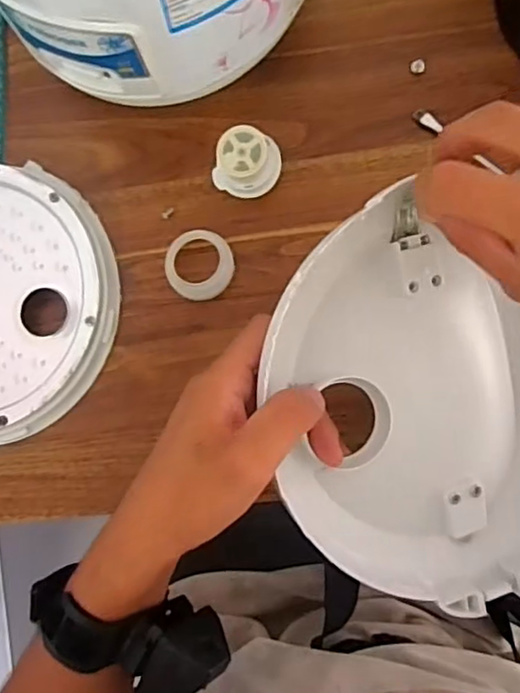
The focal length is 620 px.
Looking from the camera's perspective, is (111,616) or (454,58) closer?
(111,616)

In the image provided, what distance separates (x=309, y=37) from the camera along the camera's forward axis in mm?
443

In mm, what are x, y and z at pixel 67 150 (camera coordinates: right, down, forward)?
(-140, -140, 451)

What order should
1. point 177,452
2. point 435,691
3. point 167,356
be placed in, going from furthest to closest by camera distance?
point 167,356 → point 435,691 → point 177,452

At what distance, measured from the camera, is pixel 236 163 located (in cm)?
39.6

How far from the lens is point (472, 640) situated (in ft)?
1.543

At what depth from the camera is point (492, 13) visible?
0.435 m

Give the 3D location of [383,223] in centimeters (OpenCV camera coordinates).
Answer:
(6.2, -6.1, 32.2)

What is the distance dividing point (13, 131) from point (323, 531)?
0.357 m

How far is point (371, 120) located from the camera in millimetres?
430

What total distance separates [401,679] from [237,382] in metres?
0.188

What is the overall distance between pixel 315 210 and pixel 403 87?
99mm

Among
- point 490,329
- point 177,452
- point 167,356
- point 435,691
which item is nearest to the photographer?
point 177,452

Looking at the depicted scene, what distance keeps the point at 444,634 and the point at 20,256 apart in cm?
41.5

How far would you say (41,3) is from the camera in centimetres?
33.6

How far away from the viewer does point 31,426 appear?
1.375 feet

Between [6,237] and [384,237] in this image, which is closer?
[384,237]

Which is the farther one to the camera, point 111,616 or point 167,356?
point 167,356

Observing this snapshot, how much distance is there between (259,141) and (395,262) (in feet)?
0.435

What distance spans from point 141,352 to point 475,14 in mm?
317

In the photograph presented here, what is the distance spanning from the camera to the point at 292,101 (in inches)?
17.26

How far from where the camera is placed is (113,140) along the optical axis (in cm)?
45.1

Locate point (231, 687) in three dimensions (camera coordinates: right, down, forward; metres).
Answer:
(-0.018, 0.209, 0.365)
